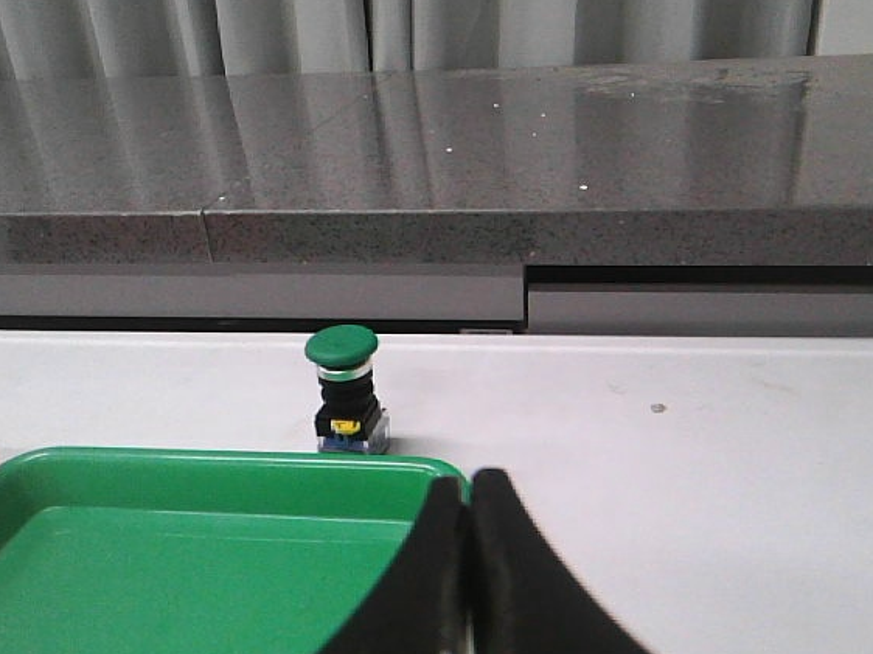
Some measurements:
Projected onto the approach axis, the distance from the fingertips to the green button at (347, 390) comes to 10 inches.
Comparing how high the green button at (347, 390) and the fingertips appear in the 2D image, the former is higher.
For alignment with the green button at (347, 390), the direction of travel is left.
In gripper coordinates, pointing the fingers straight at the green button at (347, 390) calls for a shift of 3 inches to the left and 4 inches down.
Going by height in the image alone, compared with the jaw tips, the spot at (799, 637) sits lower.
